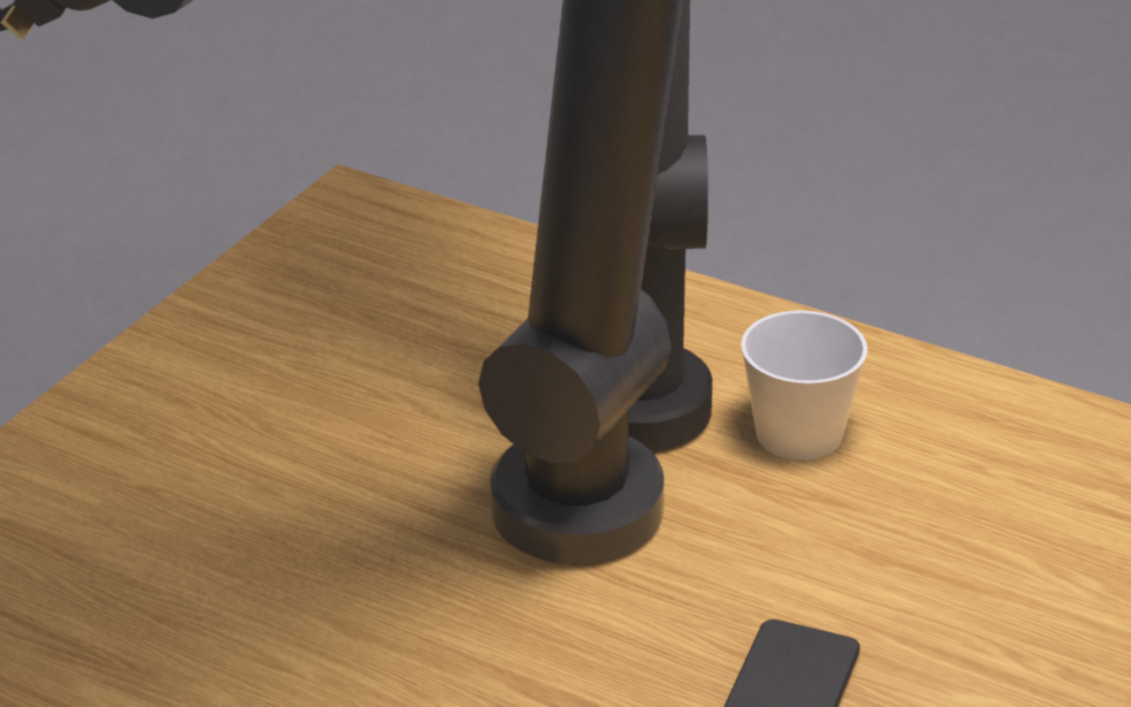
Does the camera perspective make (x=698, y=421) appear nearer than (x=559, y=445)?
No

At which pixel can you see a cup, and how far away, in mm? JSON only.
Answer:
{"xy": [801, 405], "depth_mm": 1678}

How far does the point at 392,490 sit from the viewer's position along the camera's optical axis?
66.76 inches

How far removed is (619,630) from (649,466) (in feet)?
0.464

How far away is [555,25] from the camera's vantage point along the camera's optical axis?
3866 millimetres

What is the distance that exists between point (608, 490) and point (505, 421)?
3.69 inches

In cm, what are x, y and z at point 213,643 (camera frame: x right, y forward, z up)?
(-23.7, 156.4, -19.5)

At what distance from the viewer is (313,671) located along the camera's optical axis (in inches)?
60.66

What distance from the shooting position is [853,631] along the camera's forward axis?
5.138 feet

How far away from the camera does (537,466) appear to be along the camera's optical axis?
5.313 ft

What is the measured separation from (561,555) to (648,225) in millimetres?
253

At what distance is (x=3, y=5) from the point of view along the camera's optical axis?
12.957 feet

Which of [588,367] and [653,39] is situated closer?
[653,39]

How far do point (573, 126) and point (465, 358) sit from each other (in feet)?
1.387

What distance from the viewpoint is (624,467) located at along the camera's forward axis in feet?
5.355

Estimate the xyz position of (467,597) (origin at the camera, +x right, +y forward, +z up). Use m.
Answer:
(-0.067, 1.599, -0.168)

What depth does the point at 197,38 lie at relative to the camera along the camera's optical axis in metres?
3.843

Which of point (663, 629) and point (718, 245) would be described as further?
point (718, 245)
